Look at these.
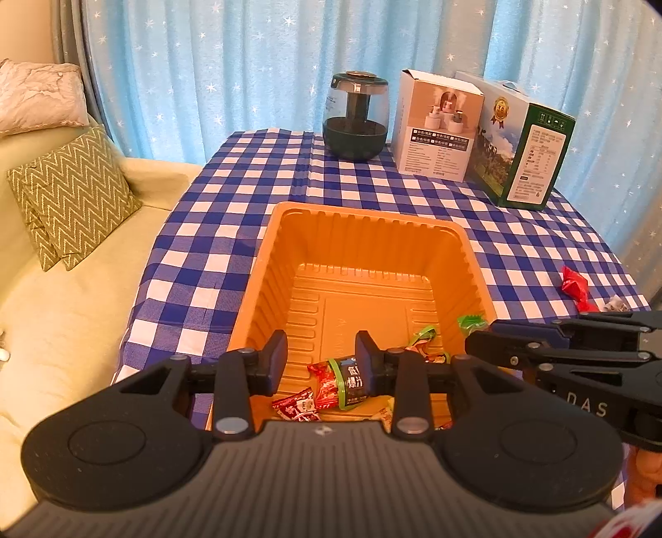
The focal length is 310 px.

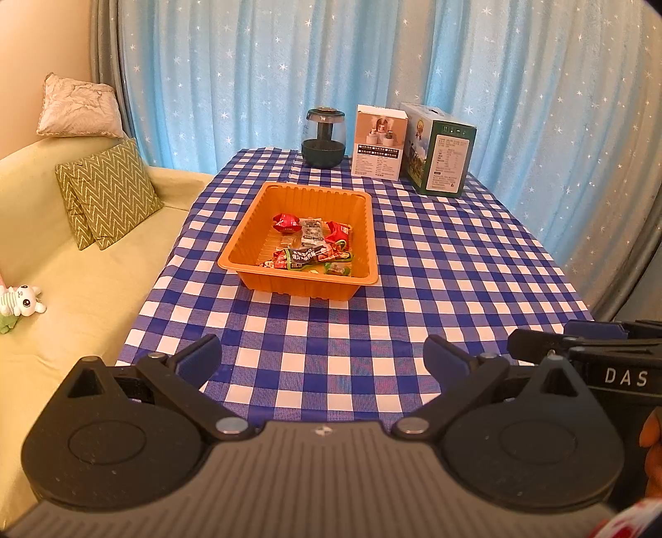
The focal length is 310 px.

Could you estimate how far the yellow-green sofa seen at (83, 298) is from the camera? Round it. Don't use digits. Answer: thirty-one inches
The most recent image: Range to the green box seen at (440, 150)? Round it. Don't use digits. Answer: twenty-seven inches
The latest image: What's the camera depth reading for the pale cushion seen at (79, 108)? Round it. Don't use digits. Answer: thirty-five inches
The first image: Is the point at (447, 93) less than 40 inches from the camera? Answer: yes
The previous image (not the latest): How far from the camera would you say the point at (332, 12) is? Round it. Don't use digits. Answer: twenty-three inches
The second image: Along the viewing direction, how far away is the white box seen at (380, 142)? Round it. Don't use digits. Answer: thirty inches
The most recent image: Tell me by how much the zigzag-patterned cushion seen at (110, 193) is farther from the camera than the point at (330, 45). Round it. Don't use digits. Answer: six inches
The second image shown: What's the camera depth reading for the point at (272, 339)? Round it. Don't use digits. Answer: fifteen inches
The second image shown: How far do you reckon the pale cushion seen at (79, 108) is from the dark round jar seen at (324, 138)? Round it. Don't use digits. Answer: forty-three inches
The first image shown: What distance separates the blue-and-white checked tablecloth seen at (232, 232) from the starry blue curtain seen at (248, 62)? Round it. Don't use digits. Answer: twenty-six inches
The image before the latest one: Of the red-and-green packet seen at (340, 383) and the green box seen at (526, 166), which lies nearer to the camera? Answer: the red-and-green packet
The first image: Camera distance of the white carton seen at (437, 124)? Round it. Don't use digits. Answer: nineteen inches
